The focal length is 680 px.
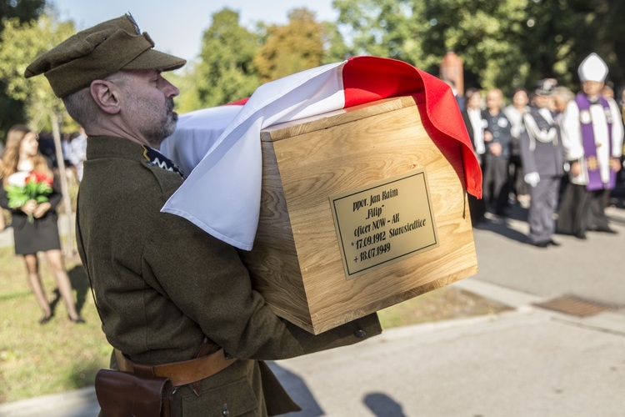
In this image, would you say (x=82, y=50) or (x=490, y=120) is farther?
(x=490, y=120)

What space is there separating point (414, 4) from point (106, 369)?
4001 cm

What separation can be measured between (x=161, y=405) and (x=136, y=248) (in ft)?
1.70

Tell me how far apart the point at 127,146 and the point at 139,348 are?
63 cm

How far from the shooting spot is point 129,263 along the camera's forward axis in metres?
1.96

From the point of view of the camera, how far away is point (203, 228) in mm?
1835

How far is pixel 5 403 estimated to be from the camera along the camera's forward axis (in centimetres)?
479

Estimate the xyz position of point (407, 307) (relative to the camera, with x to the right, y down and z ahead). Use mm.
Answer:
(924, 964, 6676)

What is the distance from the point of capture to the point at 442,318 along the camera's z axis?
250 inches

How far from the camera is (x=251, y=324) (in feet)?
6.53

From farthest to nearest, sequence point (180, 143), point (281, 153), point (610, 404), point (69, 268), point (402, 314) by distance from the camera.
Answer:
1. point (69, 268)
2. point (402, 314)
3. point (610, 404)
4. point (180, 143)
5. point (281, 153)

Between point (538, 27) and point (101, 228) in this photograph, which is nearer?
point (101, 228)

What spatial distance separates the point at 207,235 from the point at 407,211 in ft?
1.97

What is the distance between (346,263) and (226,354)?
561 mm

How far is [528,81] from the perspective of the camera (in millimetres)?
29078

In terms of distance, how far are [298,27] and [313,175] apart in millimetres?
61149

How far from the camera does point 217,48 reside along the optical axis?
57.2 meters

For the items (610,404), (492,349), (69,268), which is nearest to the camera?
(610,404)

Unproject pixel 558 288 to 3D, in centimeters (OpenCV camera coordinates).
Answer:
(256, 84, 711)

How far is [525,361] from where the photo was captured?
5.18 meters

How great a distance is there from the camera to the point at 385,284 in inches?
79.0

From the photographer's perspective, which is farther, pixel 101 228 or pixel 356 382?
pixel 356 382

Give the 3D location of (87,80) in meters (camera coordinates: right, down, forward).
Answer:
(-0.69, -0.39, 2.10)
